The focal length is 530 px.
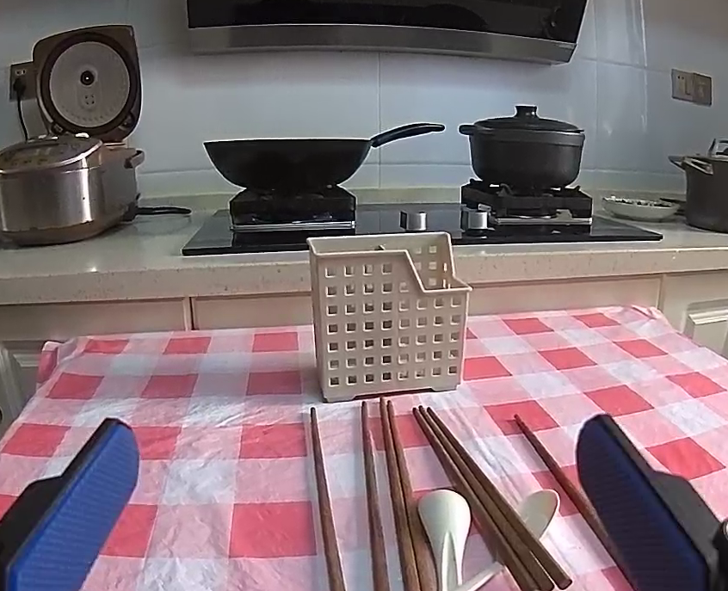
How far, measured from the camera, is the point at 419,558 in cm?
29.9

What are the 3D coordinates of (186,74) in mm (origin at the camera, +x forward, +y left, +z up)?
(1128, 419, 518)

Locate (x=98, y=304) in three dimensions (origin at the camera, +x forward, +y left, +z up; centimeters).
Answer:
(66.6, 36.3, -1.4)

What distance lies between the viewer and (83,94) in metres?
1.01

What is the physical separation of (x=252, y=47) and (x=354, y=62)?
0.24 metres

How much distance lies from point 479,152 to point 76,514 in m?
0.99

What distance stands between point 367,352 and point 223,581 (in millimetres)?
267

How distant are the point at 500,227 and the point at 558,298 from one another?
0.664 ft

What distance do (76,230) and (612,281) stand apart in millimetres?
905

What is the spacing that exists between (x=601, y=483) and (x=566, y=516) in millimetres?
278

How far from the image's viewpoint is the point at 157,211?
1104mm

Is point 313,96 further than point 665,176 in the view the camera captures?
No

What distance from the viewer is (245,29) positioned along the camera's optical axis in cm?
102.6

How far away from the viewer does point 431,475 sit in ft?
1.30

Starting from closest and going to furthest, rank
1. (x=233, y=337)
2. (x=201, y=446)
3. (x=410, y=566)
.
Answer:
(x=410, y=566) → (x=201, y=446) → (x=233, y=337)

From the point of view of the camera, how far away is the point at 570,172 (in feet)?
3.11

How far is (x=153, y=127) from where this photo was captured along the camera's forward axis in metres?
1.15

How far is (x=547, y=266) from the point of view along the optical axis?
2.406 feet

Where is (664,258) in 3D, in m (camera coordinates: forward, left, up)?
(0.766, -0.489, 0.056)

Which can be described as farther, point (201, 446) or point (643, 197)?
point (643, 197)

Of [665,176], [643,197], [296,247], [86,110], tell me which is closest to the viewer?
[296,247]

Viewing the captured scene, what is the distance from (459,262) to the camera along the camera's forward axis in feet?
2.32

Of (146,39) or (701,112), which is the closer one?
(146,39)
